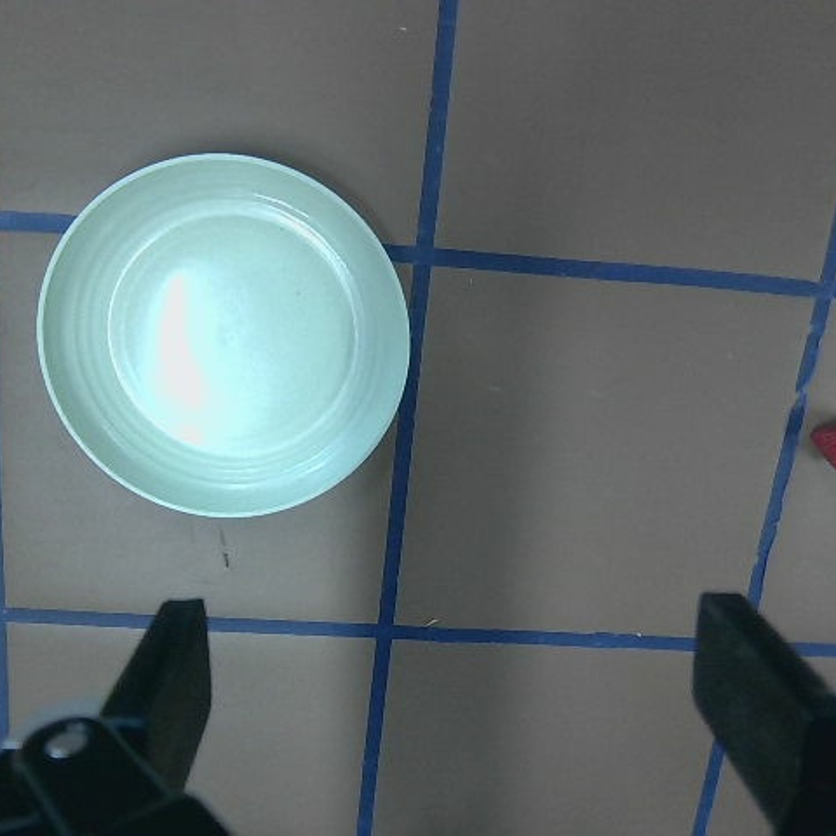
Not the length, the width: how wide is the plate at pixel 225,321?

Approx. 19.7 centimeters

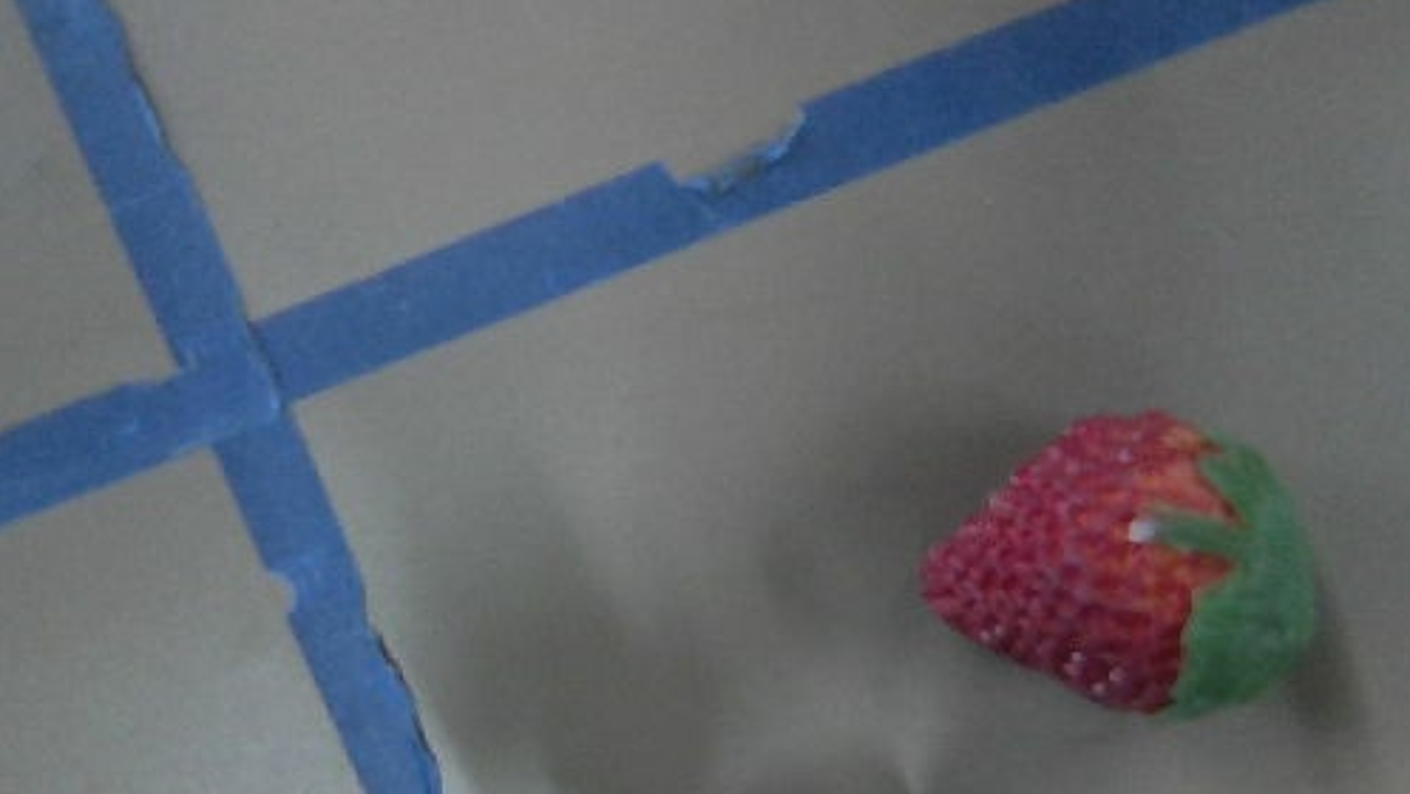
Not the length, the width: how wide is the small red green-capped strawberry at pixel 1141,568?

Approx. 3.3 centimeters

